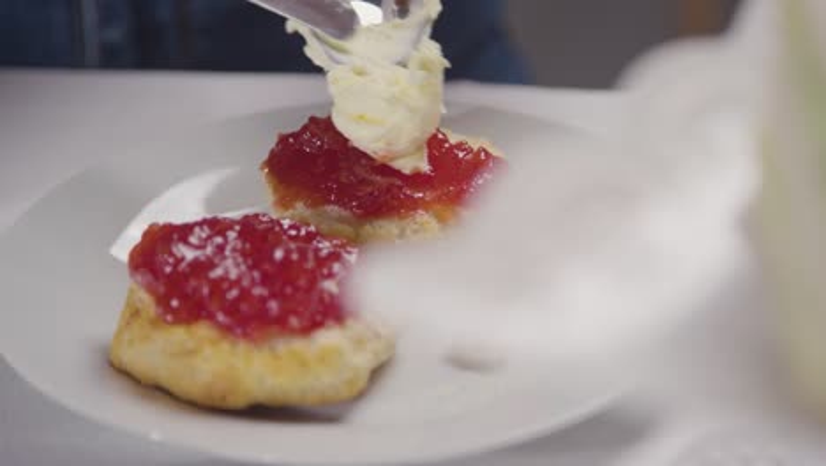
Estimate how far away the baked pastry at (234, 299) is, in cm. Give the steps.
Edge pixels: (110, 343), (394, 341)
Real span ≈ 6.3 cm
Span in the image = √((394 - 110)² + (343 - 341)²) = 284 px
Focal length ≈ 1860 px
Distance from the camera = focal length × real span / span in the image = 1860 × 6.3 / 284 = 41.3 cm
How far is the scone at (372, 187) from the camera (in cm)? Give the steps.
Edge pixels: (262, 162), (478, 186)
Real span ≈ 5.6 cm
Span in the image = √((478 - 262)² + (186 - 162)²) = 217 px
Distance from the camera = focal length × real span / span in the image = 1860 × 5.6 / 217 = 48.0 cm
